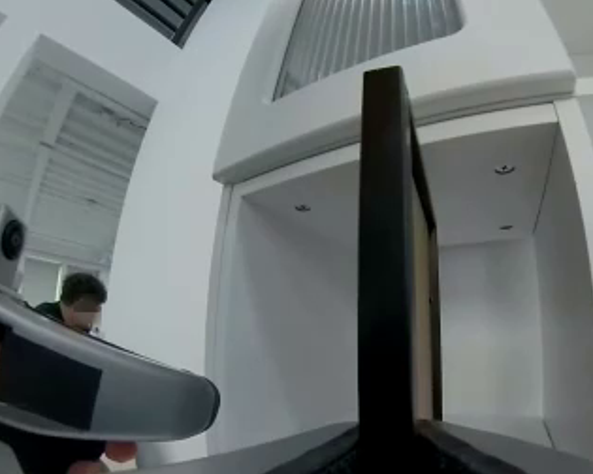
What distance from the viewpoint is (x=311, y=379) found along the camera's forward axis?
0.999ft

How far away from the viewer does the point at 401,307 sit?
86mm

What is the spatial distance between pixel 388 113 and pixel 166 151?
1.37 m

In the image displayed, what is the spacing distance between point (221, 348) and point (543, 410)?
36.2 cm

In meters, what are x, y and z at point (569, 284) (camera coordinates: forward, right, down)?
(0.124, 0.172, 0.026)

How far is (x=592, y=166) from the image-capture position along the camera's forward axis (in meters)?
0.10

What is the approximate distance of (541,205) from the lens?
0.660ft

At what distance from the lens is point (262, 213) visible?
0.29m

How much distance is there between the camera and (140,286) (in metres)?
1.07

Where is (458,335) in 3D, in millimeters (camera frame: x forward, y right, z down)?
(309, 203, 127)

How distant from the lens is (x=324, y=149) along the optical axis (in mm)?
223

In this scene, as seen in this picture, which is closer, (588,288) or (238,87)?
(588,288)

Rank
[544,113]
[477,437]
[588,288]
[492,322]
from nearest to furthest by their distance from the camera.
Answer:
[477,437] → [588,288] → [544,113] → [492,322]

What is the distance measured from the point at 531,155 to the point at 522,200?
7.8cm

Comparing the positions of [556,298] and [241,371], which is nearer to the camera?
[556,298]

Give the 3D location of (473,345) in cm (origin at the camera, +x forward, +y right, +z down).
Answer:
(29.2, 21.7, 13.6)

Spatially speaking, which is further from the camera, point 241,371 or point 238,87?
point 238,87

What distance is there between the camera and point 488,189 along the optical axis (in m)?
0.20

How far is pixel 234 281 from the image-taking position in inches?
10.07

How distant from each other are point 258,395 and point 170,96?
1.78 metres

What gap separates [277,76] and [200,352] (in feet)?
2.14

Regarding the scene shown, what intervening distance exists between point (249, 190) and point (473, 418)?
0.35m

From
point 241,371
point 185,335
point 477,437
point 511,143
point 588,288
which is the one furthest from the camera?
point 185,335
